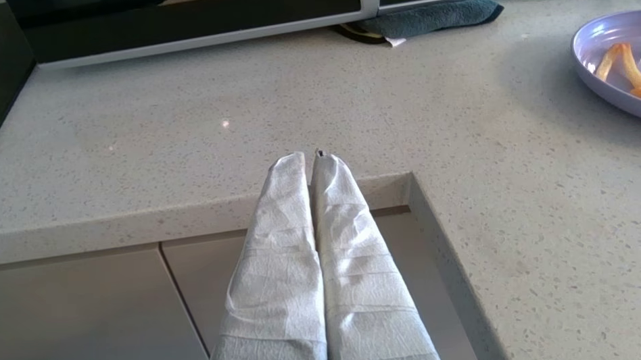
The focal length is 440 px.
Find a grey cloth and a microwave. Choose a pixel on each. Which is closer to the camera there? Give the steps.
Grey cloth: at (474, 10), depth ≈ 49.9 cm
Microwave: at (110, 3), depth ≈ 44.2 cm
Depths: 44.2 < 49.9
Answer: microwave
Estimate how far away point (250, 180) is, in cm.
36.4
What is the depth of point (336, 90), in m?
0.45
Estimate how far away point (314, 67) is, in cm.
48.2
